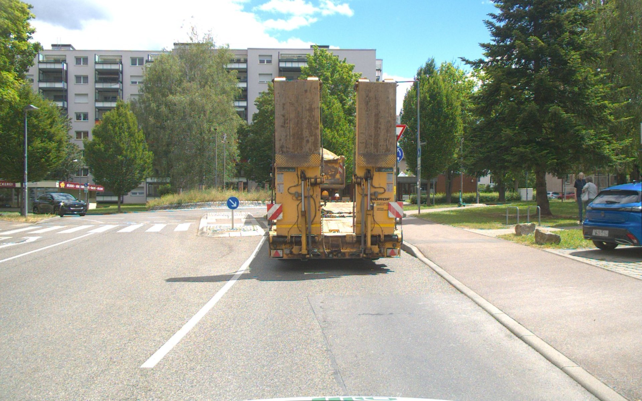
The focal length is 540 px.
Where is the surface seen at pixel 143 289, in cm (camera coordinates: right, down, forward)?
(-281, 136, 829)

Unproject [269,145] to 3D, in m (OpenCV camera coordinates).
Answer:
(-6.40, -5.57, 61.01)

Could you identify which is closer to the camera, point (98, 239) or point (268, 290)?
point (268, 290)

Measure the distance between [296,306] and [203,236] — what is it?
10784 mm

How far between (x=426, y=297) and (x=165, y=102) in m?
59.9

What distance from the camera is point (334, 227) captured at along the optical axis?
10.6m

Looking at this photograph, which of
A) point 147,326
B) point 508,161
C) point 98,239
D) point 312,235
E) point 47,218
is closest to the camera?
point 147,326

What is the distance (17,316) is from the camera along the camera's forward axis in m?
6.46

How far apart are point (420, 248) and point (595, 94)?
1569 cm

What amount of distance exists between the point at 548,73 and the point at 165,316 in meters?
24.5

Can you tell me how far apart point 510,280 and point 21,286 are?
311 inches

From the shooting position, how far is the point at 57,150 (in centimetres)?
3028

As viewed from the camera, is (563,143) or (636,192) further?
(563,143)

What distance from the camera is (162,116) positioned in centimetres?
6227

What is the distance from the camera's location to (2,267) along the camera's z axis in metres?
10.6

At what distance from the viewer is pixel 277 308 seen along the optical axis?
709 cm

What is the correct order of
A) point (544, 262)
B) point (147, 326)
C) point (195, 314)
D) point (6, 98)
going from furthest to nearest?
point (6, 98) > point (544, 262) > point (195, 314) > point (147, 326)

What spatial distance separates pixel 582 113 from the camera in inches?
945

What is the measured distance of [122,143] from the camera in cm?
5196

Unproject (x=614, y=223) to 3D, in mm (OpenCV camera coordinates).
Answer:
(5855, 516, 10985)

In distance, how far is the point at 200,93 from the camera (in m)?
62.1

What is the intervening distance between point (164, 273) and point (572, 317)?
22.5 ft
